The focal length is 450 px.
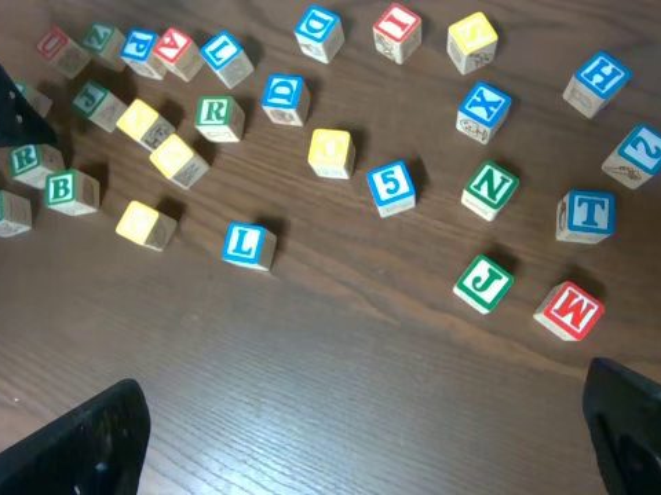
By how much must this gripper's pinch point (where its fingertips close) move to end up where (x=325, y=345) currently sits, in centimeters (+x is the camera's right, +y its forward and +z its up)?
(-0.8, 25.8, -4.3)

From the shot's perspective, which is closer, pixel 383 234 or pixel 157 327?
pixel 383 234

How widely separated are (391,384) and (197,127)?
0.265 meters

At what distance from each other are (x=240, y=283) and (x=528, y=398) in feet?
0.786

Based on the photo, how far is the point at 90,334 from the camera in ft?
1.302

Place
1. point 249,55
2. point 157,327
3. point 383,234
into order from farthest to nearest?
point 249,55 > point 157,327 > point 383,234

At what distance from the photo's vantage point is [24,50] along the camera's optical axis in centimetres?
48.2

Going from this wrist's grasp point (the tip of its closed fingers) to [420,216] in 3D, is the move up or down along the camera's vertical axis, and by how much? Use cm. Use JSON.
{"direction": "up", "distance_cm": 5.9}

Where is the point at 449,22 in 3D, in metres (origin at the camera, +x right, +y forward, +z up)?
(0.106, 0.390, 0.201)

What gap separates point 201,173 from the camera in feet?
1.325

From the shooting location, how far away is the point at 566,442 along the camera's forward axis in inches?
11.98

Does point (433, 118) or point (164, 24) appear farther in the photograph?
point (164, 24)

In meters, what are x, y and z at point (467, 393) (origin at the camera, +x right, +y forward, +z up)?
(0.101, 0.324, -0.108)

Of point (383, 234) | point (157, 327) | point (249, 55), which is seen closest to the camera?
point (383, 234)

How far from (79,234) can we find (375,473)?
1.088 ft

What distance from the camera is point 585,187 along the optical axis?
33.7cm

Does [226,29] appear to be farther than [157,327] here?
Yes

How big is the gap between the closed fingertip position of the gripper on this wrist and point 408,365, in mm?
254

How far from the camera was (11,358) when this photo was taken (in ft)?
1.338

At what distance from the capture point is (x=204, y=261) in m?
0.389

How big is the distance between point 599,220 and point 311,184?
0.729 feet

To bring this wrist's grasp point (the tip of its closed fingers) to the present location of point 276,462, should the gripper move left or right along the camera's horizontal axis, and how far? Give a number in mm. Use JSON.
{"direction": "left", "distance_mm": 45}

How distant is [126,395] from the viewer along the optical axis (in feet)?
0.298

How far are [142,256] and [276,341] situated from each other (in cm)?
14.5

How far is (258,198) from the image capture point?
15.40 inches

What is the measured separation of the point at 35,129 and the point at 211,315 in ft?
0.705

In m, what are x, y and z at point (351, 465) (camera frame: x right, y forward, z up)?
(0.016, 0.331, -0.162)
